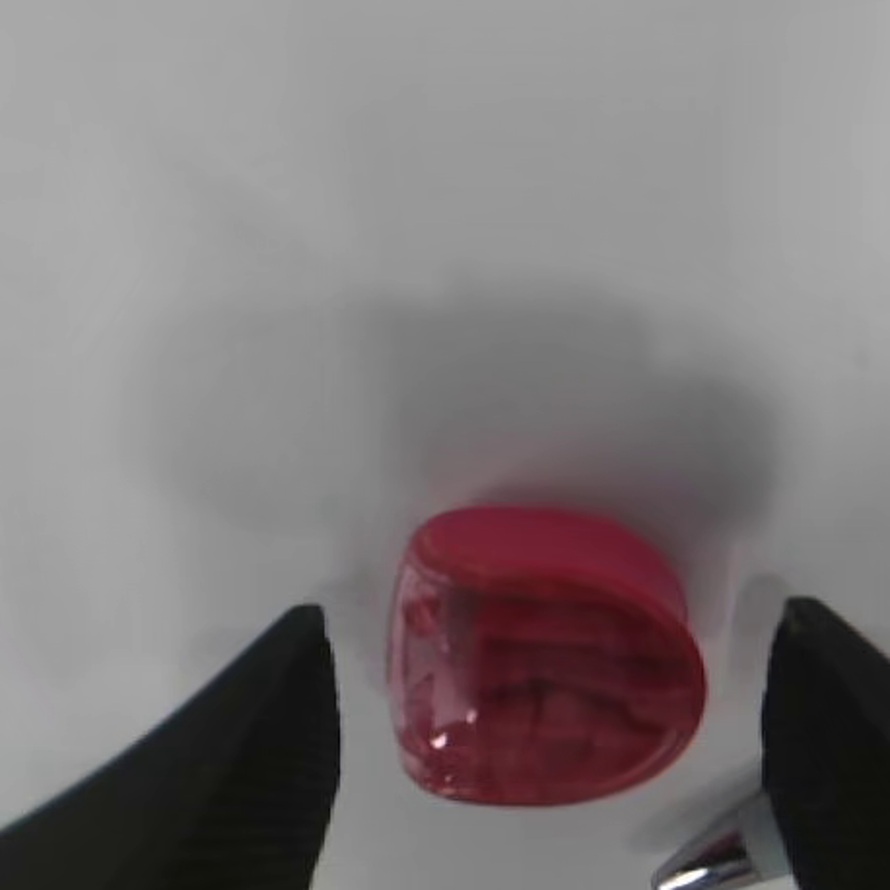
Input: Does the end effector need a leftward or rightward shift to align with the pen near (708, 859)?
Output: Pretty sure it's right.
Input: gap between jaw tips and the red pencil sharpener near (543, 653)? In m, please.
Output: approx 0.003 metres
